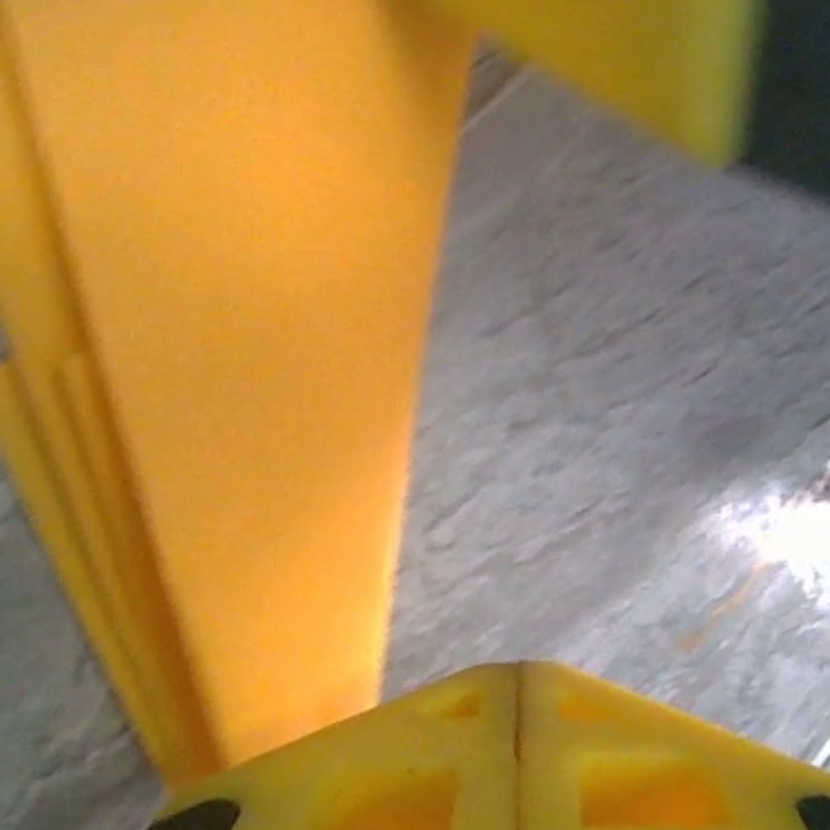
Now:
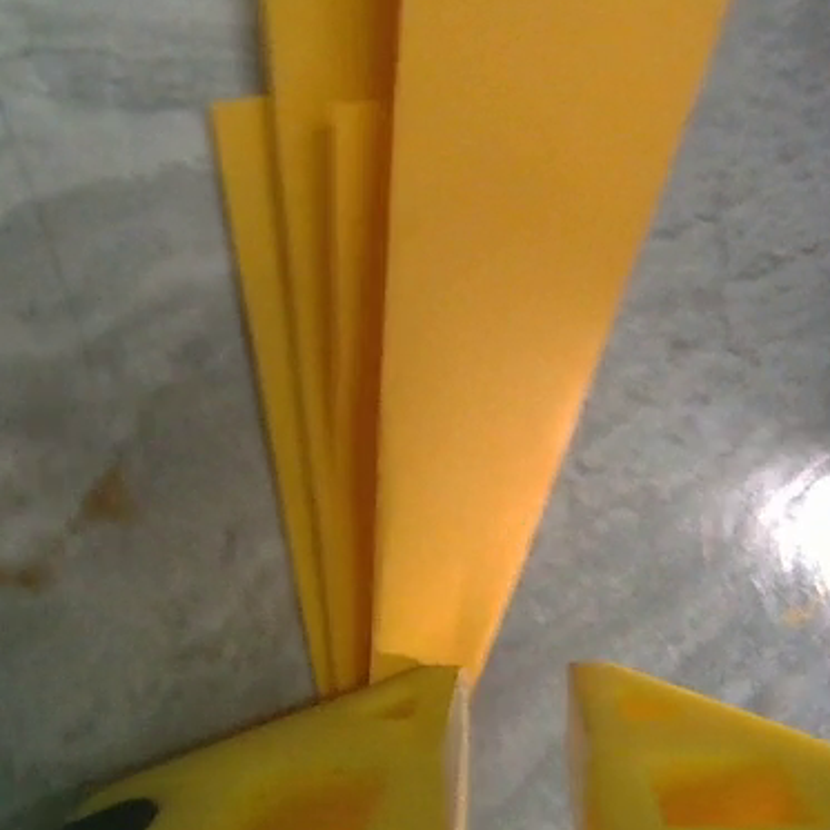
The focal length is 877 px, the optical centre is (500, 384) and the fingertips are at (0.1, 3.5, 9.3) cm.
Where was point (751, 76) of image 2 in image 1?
[556, 182]
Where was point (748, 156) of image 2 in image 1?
[565, 251]
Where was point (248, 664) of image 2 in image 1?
[112, 763]
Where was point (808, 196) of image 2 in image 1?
[638, 273]
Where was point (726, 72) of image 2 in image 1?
[531, 183]
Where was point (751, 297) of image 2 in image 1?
[588, 370]
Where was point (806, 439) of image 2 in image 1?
[673, 484]
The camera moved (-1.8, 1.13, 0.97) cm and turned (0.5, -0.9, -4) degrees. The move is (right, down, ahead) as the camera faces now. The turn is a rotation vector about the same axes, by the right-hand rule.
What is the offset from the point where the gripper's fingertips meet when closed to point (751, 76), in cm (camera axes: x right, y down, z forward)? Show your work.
In image 1: (556, 182)
Lens distortion: small
With the camera's turn undone = (556, 182) rotated by (-0.5, 0.9, 4) degrees = (583, 195)
Parallax in x = 583 − 751 = -168 px
Pixels from centre = 583 − 500 = 83 px
Depth = (focal length × move right − pixels from centre × move ahead) / parallax = (877 × (-1.8) − 83 × 0.97) / (-168) = (-1578.6 − 80.51) / (-168) = -1659.11 / (-168) = 9.9 cm
Right of the camera = (x − centre x) × depth / focal length = (751 − 500) × 9.9 / 877 = 2.8 cm
Down from the camera = (y − centre y) × depth / focal length = (76 − 384) × 9.9 / 877 = -3.5 cm
From the fingertips = (right, down, depth) − fingertips = (2.8, -3.5, 9.9) − (0.1, 3.5, 9.3) = (2.7, -7.0, 0.6) cm
Between the fingers? no
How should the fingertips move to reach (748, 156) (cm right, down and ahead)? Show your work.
In image 1: (565, 251)
Lens distortion: small
With the camera's turn undone = (565, 251) rotated by (-0.5, 0.9, 4) degrees = (588, 264)
Parallax in x = 588 − 748 = -160 px
Pixels from centre = 588 − 500 = 88 px
Depth = (focal length × move right − pixels from centre × move ahead) / parallax = (877 × (-1.8) − 88 × 0.97) / (-160) = (-1578.6 − 85.36) / (-160) = -1663.96 / (-160) = 10.4 cm
Right of the camera = (x − centre x) × depth / focal length = (748 − 500) × 10.4 / 877 = 2.9 cm
Down from the camera = (y − centre y) × depth / focal length = (156 − 384) × 10.4 / 877 = -2.7 cm
From the fingertips = (right, down, depth) − fingertips = (2.9, -2.7, 10.4) − (0.1, 3.5, 9.3) = (2.8, -6.2, 1.1) cm
Between the fingers? no
